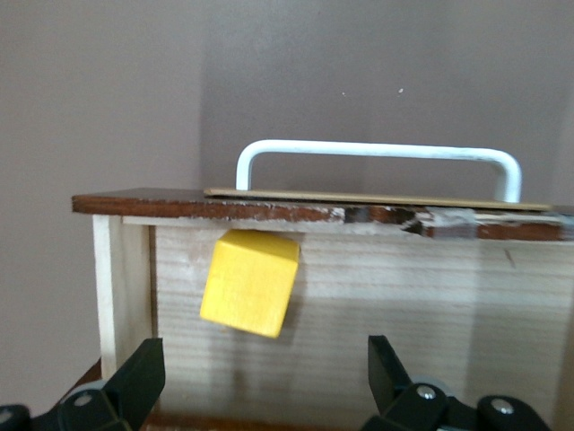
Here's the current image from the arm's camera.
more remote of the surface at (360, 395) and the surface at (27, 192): The surface at (27, 192).
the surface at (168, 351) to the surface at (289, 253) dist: 13.4 centimetres.
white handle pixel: (377, 151)
